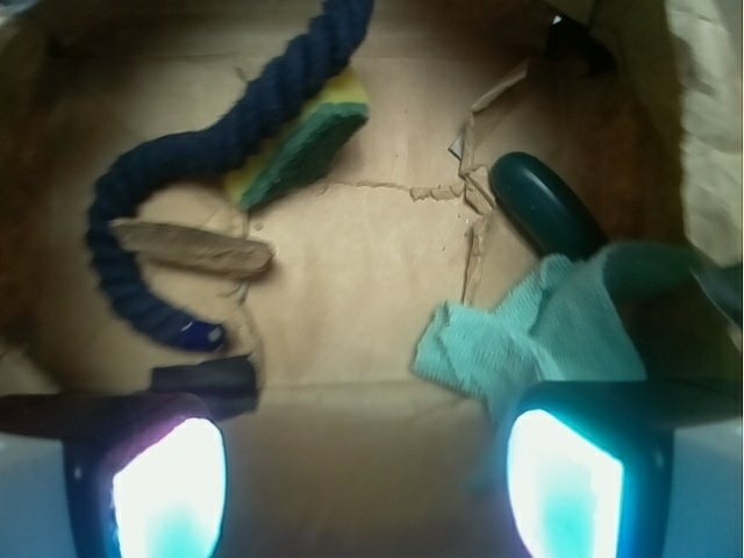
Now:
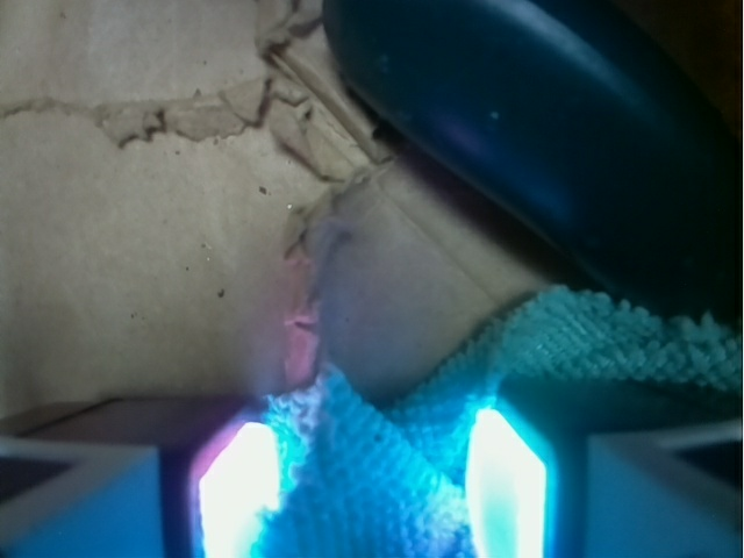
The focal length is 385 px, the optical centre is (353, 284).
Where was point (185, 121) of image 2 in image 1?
[437, 194]
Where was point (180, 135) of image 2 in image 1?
[433, 198]
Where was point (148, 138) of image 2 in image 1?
[423, 199]
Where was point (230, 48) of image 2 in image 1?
[451, 172]
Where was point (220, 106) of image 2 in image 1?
[448, 190]
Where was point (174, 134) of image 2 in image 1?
[431, 198]
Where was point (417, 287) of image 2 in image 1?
[508, 252]
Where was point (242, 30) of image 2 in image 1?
[454, 167]
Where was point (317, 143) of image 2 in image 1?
[477, 203]
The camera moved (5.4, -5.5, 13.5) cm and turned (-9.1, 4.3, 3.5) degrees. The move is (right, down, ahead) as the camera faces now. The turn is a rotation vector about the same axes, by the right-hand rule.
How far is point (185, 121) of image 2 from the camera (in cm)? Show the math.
Same point in image 1: (437, 194)
Lens distortion: small
Without the rotation = (437, 194) rotated by (9.1, -4.3, -3.5) degrees = (403, 124)
Parallax in x = 403 − 185 = 218 px
Pixels from centre = 403 − 353 = 50 px
Depth = (focal length × move right − pixels from centre × move ahead) / parallax = (385 × 5.4 − 50 × 13.5) / 218 = (2079 − 675) / 218 = 1404 / 218 = 6.4 cm
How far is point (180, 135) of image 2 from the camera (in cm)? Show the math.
Same point in image 1: (433, 198)
Lens distortion: small
Without the rotation = (433, 198) rotated by (9.1, -4.3, -3.5) degrees = (399, 128)
Parallax in x = 399 − 180 = 219 px
Pixels from centre = 399 − 353 = 46 px
Depth = (focal length × move right − pixels from centre × move ahead) / parallax = (385 × 5.4 − 46 × 13.5) / 219 = (2079 − 621) / 219 = 1458 / 219 = 6.7 cm
